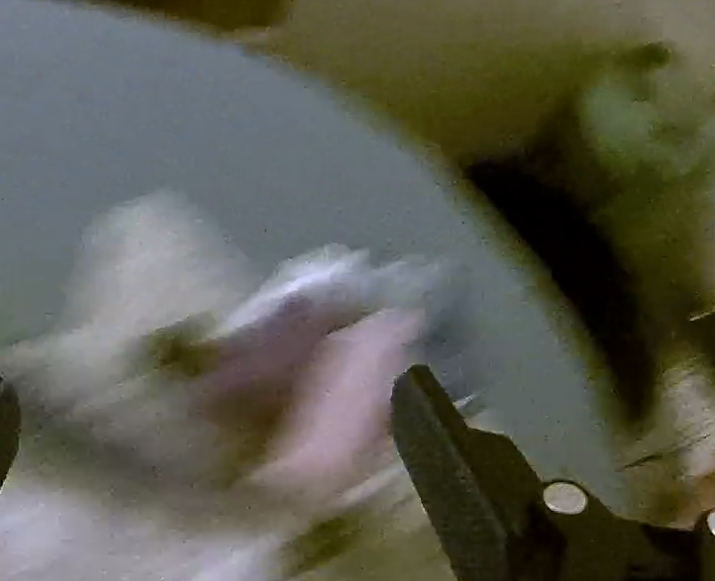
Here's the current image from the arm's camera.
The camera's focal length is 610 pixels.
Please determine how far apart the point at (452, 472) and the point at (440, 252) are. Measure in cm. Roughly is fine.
23cm
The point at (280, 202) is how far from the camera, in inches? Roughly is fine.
11in
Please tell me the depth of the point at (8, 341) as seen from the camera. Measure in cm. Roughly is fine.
18cm
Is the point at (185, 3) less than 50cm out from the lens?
no
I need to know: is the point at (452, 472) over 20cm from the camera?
no
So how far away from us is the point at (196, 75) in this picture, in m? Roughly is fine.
0.30m
